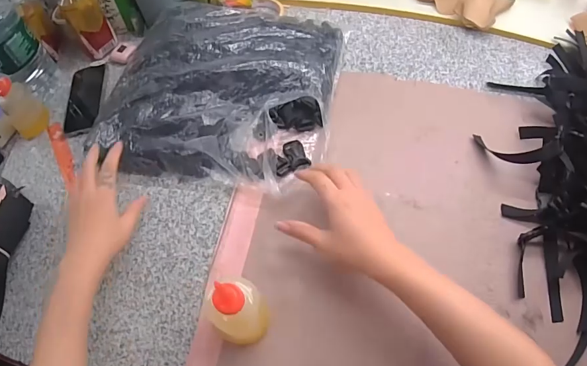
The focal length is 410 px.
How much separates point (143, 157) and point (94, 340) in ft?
0.848

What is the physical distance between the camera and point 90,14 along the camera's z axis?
1.968ft

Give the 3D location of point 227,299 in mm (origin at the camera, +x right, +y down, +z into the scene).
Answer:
(-61, 107, 360)

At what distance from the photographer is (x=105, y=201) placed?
44.0 centimetres

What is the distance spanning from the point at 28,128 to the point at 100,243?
0.354 metres

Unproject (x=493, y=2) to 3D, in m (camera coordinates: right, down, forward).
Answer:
(0.407, -0.371, 0.694)

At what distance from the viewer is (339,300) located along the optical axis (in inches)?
18.33

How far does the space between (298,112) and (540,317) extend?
44.5 cm

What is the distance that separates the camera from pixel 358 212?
42.2cm

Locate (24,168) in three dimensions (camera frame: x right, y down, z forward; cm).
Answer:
(-44.8, -3.2, 57.1)

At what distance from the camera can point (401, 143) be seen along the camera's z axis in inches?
22.60

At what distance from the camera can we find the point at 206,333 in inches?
17.59

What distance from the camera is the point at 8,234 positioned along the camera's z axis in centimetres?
48.0

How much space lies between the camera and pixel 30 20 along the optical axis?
1.994 ft

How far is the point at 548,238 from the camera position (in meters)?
0.482
